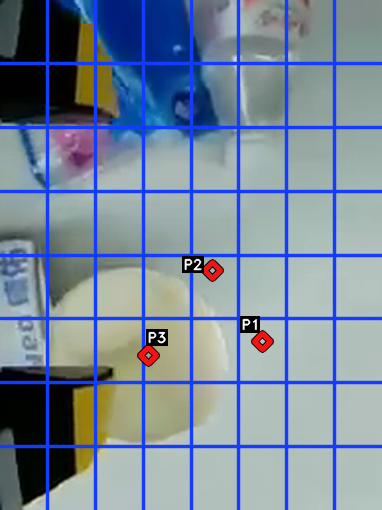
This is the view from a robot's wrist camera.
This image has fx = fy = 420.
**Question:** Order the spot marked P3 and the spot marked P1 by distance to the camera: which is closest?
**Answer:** The spot marked P3.

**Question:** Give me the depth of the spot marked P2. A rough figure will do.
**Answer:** 25 cm.

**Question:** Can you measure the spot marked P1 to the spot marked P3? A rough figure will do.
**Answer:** 12 cm.

